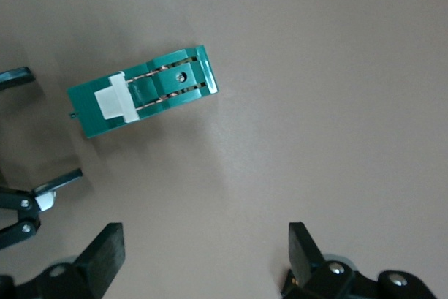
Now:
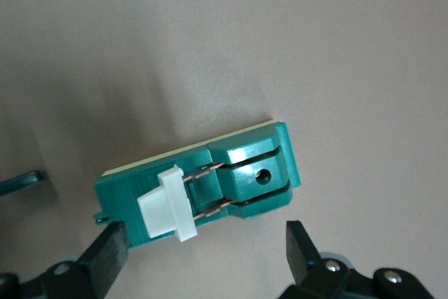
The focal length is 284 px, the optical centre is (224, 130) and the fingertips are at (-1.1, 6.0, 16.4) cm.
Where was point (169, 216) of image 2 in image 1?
[118, 106]
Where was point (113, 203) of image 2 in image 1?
[81, 103]
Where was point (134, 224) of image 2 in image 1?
[96, 117]
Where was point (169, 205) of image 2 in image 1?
[116, 96]
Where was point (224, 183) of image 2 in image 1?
[157, 85]
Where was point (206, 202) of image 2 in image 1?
[146, 99]
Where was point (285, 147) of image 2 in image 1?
[204, 63]
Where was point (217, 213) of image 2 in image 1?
[153, 106]
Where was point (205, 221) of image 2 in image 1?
[147, 115]
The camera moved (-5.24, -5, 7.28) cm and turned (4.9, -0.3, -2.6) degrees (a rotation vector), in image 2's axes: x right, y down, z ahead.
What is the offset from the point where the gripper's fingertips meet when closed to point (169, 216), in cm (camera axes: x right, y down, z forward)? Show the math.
In image 1: (118, 106)
Lens distortion: small
With the camera's turn undone = (118, 106) rotated by (-4.9, 0.3, 2.6) degrees = (121, 126)
Disparity in y = 126 - 216 = -90 px
Pixels from centre = 126 - 130 = -4 px
Depth = (focal length × move down - pixels from centre × move ahead) / disparity = (284 × (-5) - (-4) × 7.28) / (-90) = (-1420 - (-29.12)) / (-90) = -1390.88 / (-90) = 15.5 cm
Right of the camera = (x - centre x) × depth / focal length = (169 - 224) × 15.5 / 284 = -3.0 cm
Down from the camera = (y - centre y) × depth / focal length = (216 - 130) × 15.5 / 284 = 4.7 cm
From the fingertips = (right, down, depth) - fingertips = (-3.0, 4.7, 15.5) - (-1.1, 6.0, 16.4) = (-1.9, -1.3, -0.9) cm
Between the fingers? maybe
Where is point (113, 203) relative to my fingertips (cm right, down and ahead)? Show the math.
In image 1: (81, 103)
Lens distortion: small
With the camera's turn undone = (81, 103) rotated by (-4.9, 0.3, 2.6) degrees = (84, 121)
Disparity in y = 121 - 203 = -82 px
Pixels from centre = 121 - 130 = -9 px
Depth = (focal length × move down - pixels from centre × move ahead) / disparity = (284 × (-5) - (-9) × 7.28) / (-82) = (-1420 - (-65.52)) / (-82) = -1354.48 / (-82) = 16.5 cm
Right of the camera = (x - centre x) × depth / focal length = (113 - 224) × 16.5 / 284 = -6.4 cm
Down from the camera = (y - centre y) × depth / focal length = (203 - 130) × 16.5 / 284 = 4.2 cm
From the fingertips = (right, down, depth) - fingertips = (-6.4, 4.2, 16.5) - (-1.1, 6.0, 16.4) = (-5.3, -1.8, 0.1) cm
Between the fingers? no
